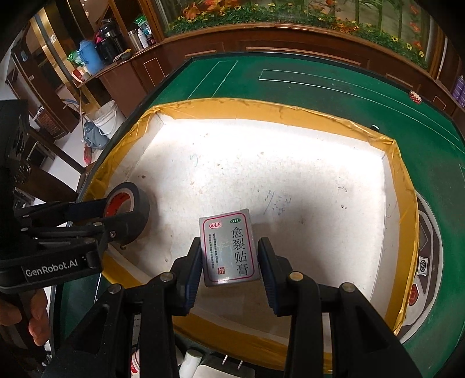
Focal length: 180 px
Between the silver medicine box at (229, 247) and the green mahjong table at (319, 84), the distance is 29.9 cm.
